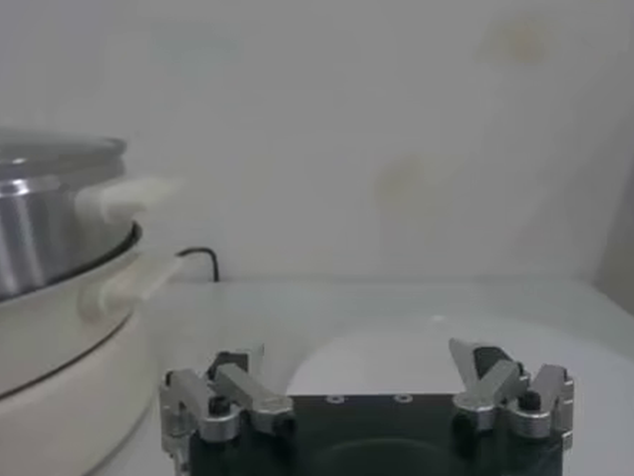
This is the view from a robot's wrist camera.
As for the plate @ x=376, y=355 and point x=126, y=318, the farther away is the plate @ x=376, y=355.
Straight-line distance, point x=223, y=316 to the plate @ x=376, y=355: 0.201 metres.
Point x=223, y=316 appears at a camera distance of 0.561 metres.
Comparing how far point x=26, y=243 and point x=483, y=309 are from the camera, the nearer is point x=26, y=243.
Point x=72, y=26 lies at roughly 0.592 metres from the camera.
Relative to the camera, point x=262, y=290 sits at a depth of 0.633 metres.
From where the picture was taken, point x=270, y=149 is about 0.620 metres away.
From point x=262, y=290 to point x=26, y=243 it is 0.386 metres.
